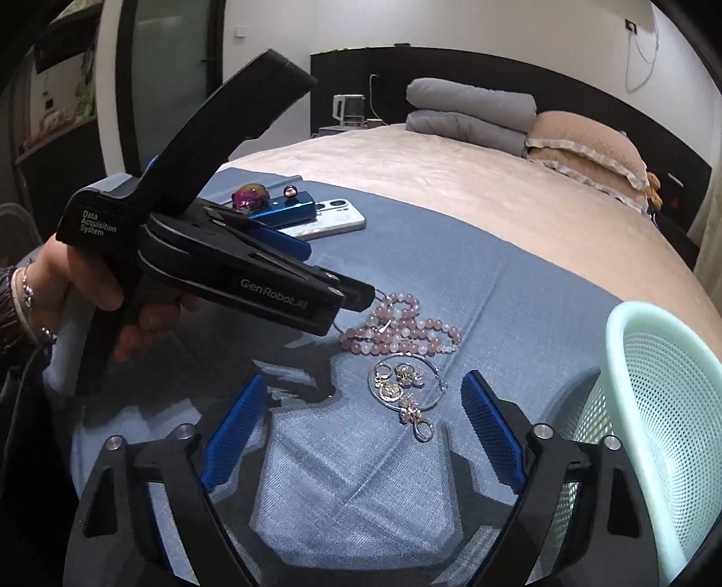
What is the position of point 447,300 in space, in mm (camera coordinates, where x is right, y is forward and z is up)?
(69, 211, 1)

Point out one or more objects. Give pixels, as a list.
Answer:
- mint mesh basket (654, 407)
- pink bead string (402, 333)

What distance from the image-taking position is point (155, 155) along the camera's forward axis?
1076 millimetres

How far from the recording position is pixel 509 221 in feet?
1.112

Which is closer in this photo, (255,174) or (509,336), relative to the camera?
(509,336)

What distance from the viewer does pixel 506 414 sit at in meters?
0.078

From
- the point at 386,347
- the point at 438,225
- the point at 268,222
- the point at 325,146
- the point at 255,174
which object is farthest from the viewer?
the point at 325,146

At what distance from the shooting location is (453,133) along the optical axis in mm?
1077

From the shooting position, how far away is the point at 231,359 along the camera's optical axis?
161 mm

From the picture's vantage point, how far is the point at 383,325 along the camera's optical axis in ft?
0.617

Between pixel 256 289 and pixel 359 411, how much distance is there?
0.280ft

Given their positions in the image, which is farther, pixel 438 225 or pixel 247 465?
pixel 438 225

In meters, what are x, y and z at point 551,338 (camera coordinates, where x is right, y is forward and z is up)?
(0.151, 0.180, -0.030)

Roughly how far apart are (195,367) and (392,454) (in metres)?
0.131

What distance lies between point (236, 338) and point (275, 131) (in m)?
2.060

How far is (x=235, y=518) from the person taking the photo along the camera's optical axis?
8.9 cm

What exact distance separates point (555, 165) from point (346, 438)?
4.591 feet

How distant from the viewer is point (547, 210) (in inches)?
16.20
